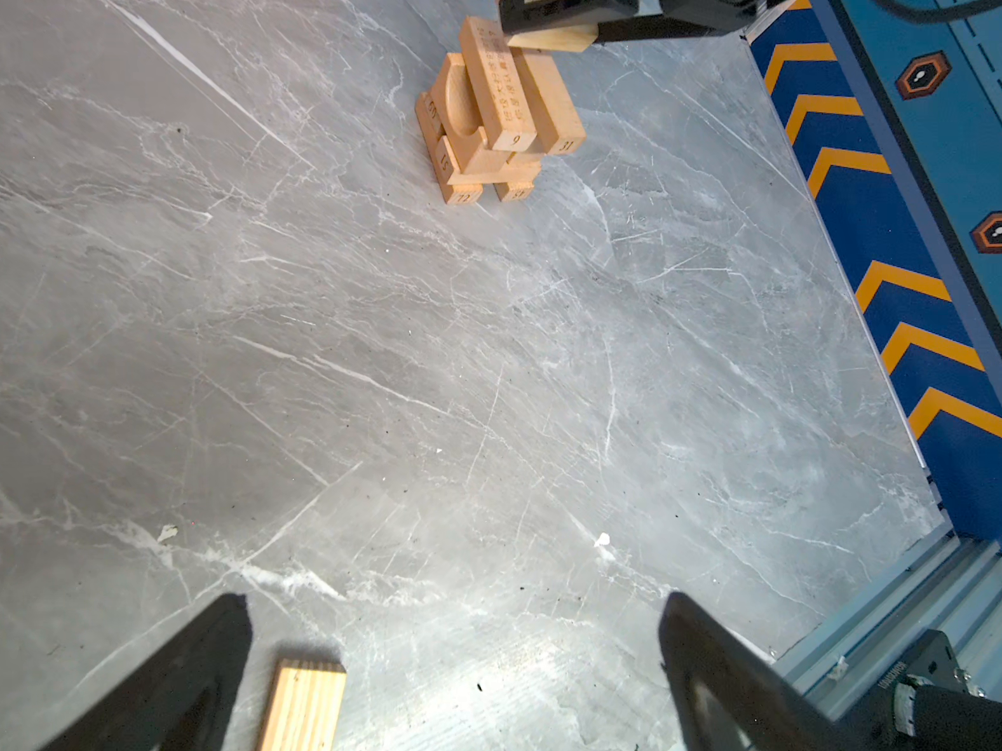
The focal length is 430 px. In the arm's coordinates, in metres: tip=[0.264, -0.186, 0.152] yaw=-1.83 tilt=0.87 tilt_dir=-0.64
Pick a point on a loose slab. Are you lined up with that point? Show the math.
Loose slab: pixel (300, 713)
Going straight down, the gripper lands at: (338, 568)
Offset right in the image ~ -0.014 m
Offset up in the image ~ -0.052 m
Image right, in the arm's axes = (cos(yaw), sin(yaw)) = (cos(-1.83), sin(-1.83)) = (-0.256, -0.967)
Image up, in the arm's axes = (-sin(yaw), cos(yaw)) = (0.967, -0.256)
Move = offset right * image right + offset up * image up = -0.014 * (-0.256, -0.967) + (-0.052) * (0.967, -0.256) = (-0.047, 0.027) m
Target = tip + move = (0.264, -0.186) + (-0.047, 0.027) = (0.217, -0.159) m
Distance to move = sqrt((-0.047)**2 + 0.027**2) = 0.054 m
Lined up (within 0.02 m)? 0.054 >= 0.02, so no
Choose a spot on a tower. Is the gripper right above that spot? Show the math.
Tower: pixel (495, 120)
Going straight down, the gripper lands at: (338, 568)
Offset right in the image ~ 0.057 m
Offset up in the image ~ 0.223 m
Image right, in the arm's axes = (cos(yaw), sin(yaw)) = (cos(-1.83), sin(-1.83)) = (-0.256, -0.967)
Image up, in the arm's axes = (-sin(yaw), cos(yaw)) = (0.967, -0.256)
Move = offset right * image right + offset up * image up = 0.057 * (-0.256, -0.967) + 0.223 * (0.967, -0.256) = (0.201, -0.112) m
Target = tip + move = (0.264, -0.186) + (0.201, -0.112) = (0.465, -0.298) m
Distance to move = sqrt(0.201**2 + (-0.112)**2) = 0.230 m
Lined up (within 0.02 m)? 0.230 >= 0.02, so no
